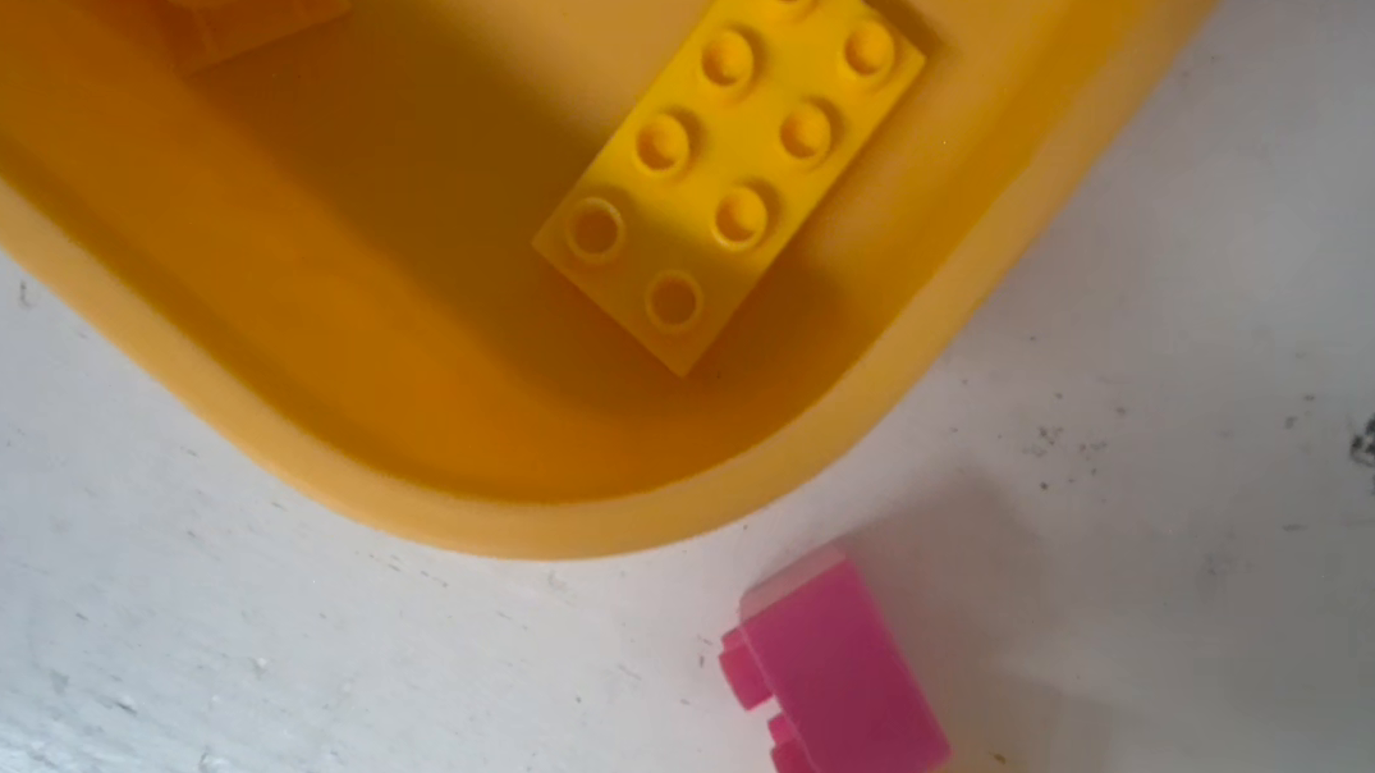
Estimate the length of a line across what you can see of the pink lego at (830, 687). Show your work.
Real size: about 2.1 cm
Edge pixels: (770, 721), (899, 651)
Apparent size = sqrt((899 - 770)^2 + (721 - 651)^2) = 147 px
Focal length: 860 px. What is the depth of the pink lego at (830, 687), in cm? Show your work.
Distance from the camera = focal length * real size / apparent size = 860 * 2.1 / 147 = 12.3 cm
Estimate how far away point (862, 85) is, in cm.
13.8
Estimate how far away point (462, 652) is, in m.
0.154
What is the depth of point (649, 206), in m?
0.140
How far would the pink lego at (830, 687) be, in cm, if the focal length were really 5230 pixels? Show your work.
Distance from the camera = focal length * real size / apparent size = 5230 * 2.1 / 147 = 74.7 cm
